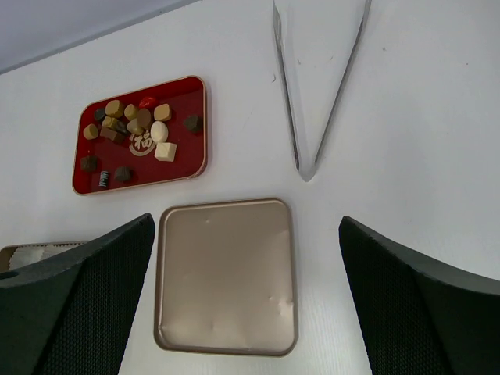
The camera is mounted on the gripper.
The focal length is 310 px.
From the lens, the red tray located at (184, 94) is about 0.48 meters away.
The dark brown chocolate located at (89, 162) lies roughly 0.43 meters from the fingertips.
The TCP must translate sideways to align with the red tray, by 0.10 meters to the left.
